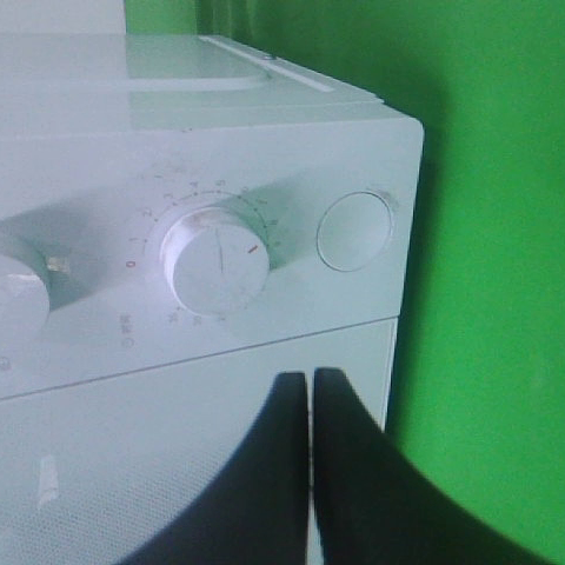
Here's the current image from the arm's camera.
### Width of the round button at <354, 230> please. (in centimetres)
3.6 centimeters

### Using depth, how far is the timer knob at <215, 258> from the round button at <354, 230>? (in centimetres)
6.5 centimeters

### I'd like the distance from the camera to the round button at <354, 230>. (in centimetres)
24.2 centimeters

